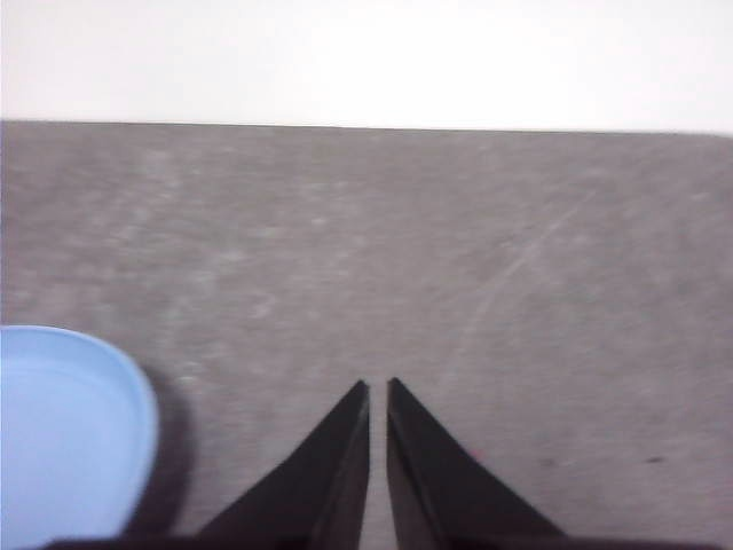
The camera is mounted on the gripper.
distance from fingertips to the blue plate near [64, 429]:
8.3in
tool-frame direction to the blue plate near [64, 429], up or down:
down
